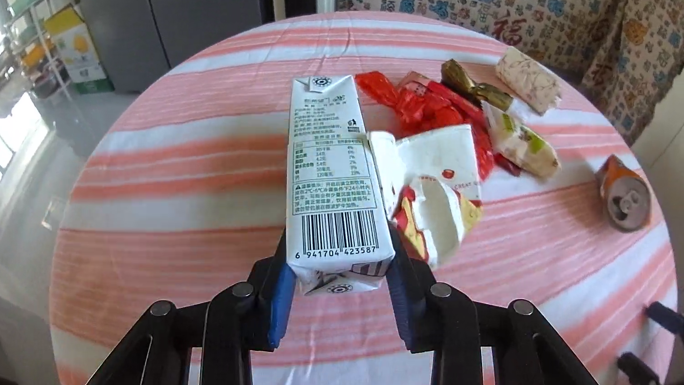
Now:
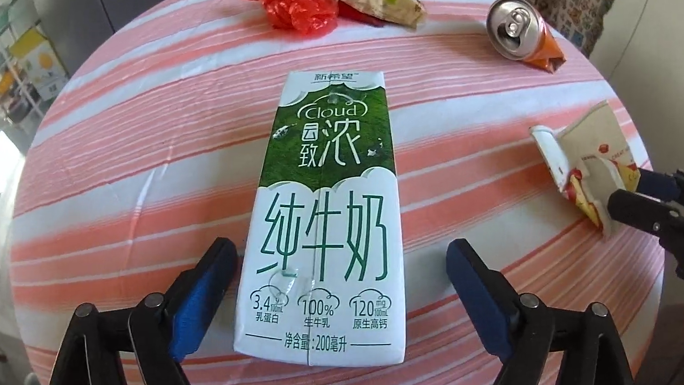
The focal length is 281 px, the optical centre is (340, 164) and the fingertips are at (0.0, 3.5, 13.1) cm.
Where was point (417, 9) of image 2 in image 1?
[554, 164]
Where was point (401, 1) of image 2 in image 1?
[543, 152]
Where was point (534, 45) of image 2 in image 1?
[636, 224]
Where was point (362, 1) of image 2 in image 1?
[510, 148]
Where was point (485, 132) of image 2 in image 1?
[584, 322]
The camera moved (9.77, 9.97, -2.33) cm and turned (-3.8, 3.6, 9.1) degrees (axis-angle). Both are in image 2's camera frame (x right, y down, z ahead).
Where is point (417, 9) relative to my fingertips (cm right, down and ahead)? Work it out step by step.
Match in image 1: (554, 164)
Lens distortion: too large to triangulate
Estimated depth ≈ 22.1 cm
Right of the camera ≈ 7.1 cm
Down from the camera ≈ -14.1 cm
From the fingertips = (right, down, depth) − fingertips = (7.1, -14.1, 22.1) − (0.0, 3.5, 13.1) = (7.1, -17.6, 9.0) cm
Between the fingers? no
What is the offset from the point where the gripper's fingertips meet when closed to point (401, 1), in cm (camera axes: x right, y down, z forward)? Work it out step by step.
Match in image 1: (543, 152)
Lens distortion: too large to triangulate
Estimated depth ≈ 21.9 cm
Right of the camera ≈ 5.6 cm
Down from the camera ≈ -14.8 cm
From the fingertips = (right, down, depth) − fingertips = (5.6, -14.8, 21.9) − (0.0, 3.5, 13.1) = (5.6, -18.3, 8.8) cm
Between the fingers? no
